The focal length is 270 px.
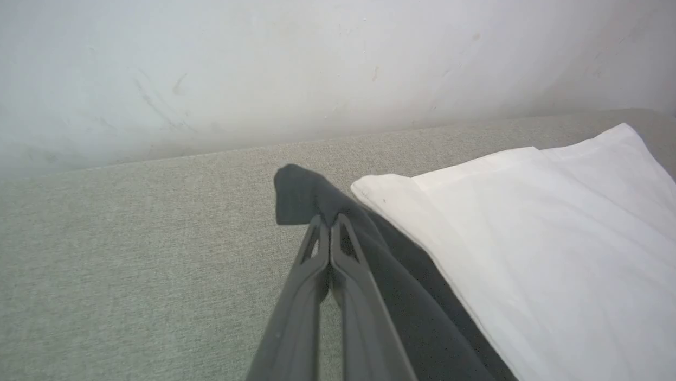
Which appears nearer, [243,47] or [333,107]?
[243,47]

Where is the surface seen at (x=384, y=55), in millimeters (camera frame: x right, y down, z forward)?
(51, -149, 289)

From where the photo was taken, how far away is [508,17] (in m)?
0.274

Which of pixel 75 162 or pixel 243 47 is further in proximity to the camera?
pixel 75 162

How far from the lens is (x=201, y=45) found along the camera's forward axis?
0.792 feet

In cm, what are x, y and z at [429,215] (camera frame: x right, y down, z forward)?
(7.7, 2.1, 22.7)

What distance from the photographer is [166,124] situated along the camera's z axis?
1.029ft

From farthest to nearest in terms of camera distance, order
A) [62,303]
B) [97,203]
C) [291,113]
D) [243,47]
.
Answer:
[291,113], [243,47], [97,203], [62,303]

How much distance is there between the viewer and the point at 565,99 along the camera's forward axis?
41.9 cm

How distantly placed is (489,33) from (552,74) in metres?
0.155

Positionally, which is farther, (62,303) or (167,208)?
(167,208)

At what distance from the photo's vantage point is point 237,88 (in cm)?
29.0

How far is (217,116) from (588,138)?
469 millimetres

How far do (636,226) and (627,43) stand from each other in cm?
28.7

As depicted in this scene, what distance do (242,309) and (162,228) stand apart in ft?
0.293

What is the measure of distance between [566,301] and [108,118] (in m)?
0.469

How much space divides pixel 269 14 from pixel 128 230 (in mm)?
211

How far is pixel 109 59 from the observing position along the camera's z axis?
23.5 centimetres

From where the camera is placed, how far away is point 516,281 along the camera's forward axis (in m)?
0.196

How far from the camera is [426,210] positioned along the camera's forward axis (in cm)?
22.9

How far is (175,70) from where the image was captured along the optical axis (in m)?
0.257

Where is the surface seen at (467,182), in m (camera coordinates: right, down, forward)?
(0.124, -0.008, 0.254)

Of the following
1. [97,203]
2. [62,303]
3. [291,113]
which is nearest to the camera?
[62,303]
